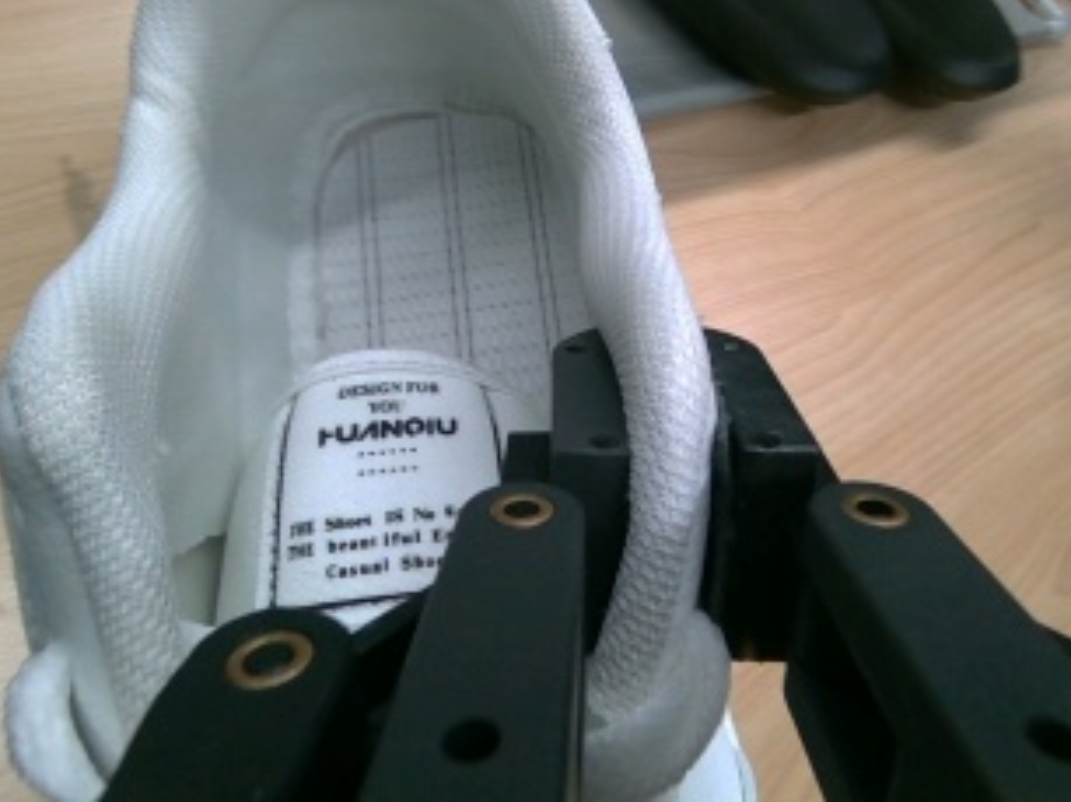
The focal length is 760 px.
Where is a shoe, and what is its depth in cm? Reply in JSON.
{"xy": [379, 218], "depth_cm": 17.2}
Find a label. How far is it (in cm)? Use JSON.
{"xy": [390, 446], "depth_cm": 12.1}
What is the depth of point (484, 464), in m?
0.121
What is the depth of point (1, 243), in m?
0.211
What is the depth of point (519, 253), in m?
0.164
